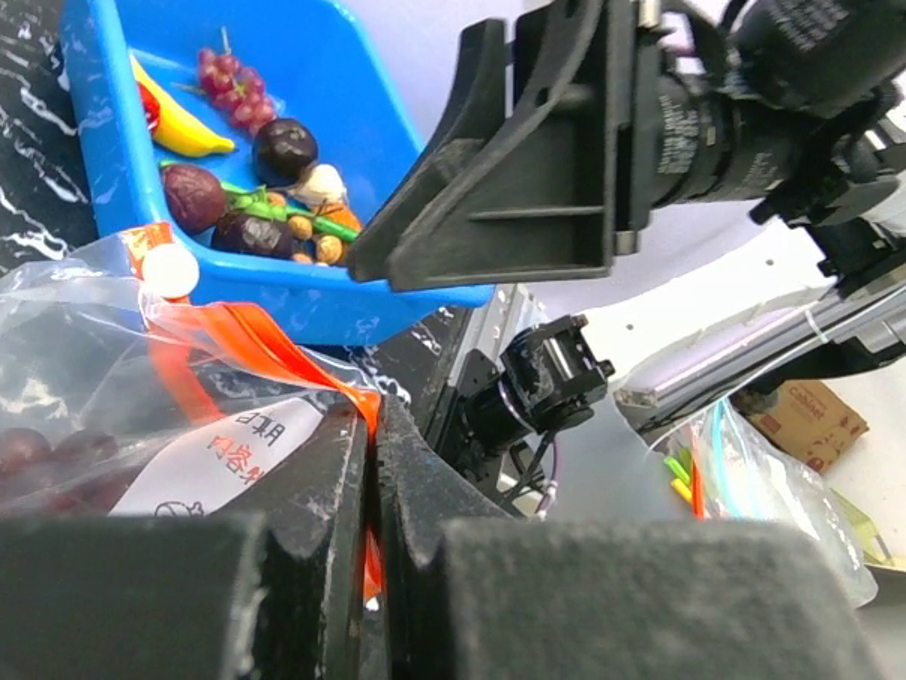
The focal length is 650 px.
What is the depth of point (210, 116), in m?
0.641
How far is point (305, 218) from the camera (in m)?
0.556
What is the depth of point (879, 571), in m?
2.181
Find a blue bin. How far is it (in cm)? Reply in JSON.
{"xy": [150, 8], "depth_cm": 60.2}
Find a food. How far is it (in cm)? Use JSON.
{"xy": [191, 185], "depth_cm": 48.8}
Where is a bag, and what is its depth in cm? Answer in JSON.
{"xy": [759, 485], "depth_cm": 86.1}
